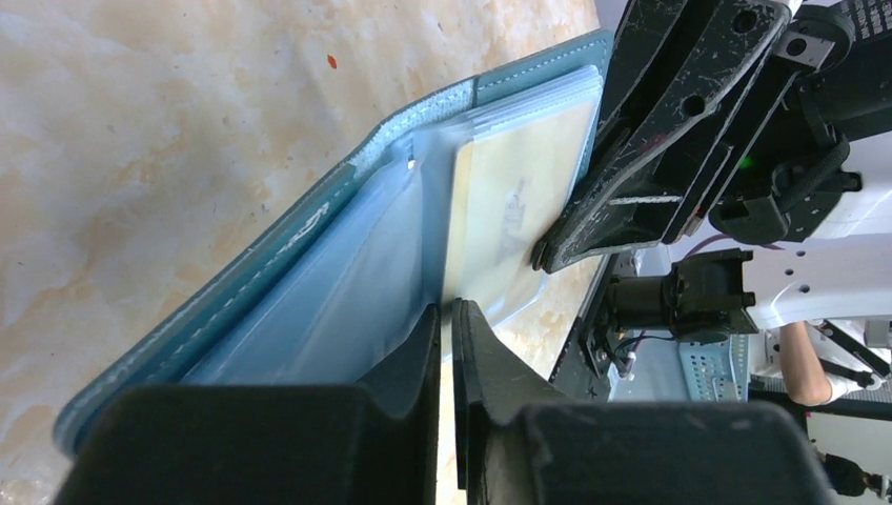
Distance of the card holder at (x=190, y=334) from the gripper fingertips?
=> 8.3 cm
